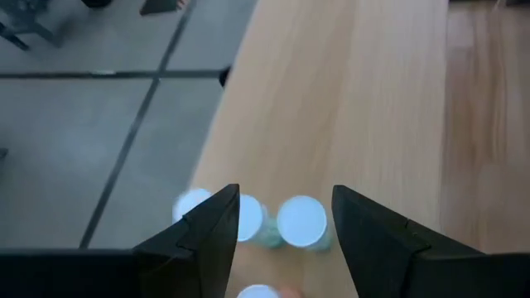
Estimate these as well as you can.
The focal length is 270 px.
- What is the remaining forward travel for the fingers to reach the shelf board at pixel (356, 98), in cm? Use a full sentence.
- Along the tool axis, the shelf board at pixel (356, 98) sits beyond the tool tip by 11.8cm.
- The gripper should point straight at the shelf board at pixel (356, 98). How far must it move in each in-plane direction, in cm? Use a full sentence.
- The sideways and vertical offset from the gripper's axis to the shelf board at pixel (356, 98) is 6.1cm right and 2.2cm up.
